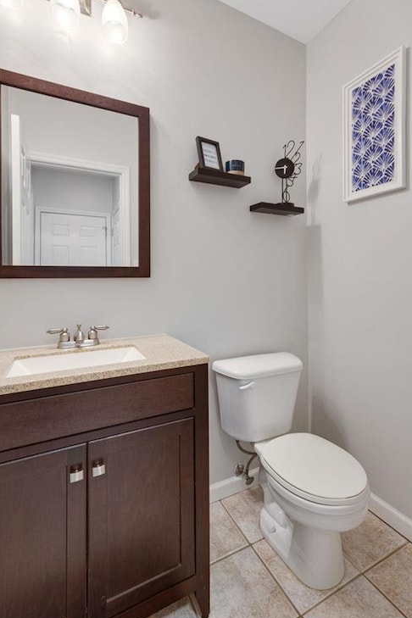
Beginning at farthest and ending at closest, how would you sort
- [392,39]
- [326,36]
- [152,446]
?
[326,36]
[392,39]
[152,446]

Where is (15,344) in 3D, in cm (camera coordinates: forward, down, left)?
(134, 13, 74)

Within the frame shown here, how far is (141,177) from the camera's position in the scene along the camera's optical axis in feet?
4.81

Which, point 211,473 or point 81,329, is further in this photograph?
point 211,473

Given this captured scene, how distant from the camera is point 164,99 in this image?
59.2 inches

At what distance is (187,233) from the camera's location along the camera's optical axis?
5.29 feet

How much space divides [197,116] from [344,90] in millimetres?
819

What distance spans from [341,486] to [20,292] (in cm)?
142

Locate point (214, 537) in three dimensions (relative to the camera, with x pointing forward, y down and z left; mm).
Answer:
(1591, 1053, -50)

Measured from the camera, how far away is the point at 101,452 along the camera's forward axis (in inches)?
40.7

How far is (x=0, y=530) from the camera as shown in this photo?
945 mm

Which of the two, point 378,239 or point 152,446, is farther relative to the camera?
point 378,239

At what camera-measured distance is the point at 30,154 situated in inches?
51.0

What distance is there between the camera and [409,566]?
1.38 m

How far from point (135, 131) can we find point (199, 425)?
1286 mm

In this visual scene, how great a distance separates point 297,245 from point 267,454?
1177 millimetres

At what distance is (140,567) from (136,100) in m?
1.83

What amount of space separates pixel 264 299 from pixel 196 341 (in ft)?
1.57

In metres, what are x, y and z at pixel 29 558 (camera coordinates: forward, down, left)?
(0.98, 0.67, 0.48)

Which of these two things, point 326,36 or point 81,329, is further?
point 326,36

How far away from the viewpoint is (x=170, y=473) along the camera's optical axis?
1138mm

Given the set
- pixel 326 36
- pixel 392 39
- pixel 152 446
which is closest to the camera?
pixel 152 446

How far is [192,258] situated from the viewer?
1.63 metres
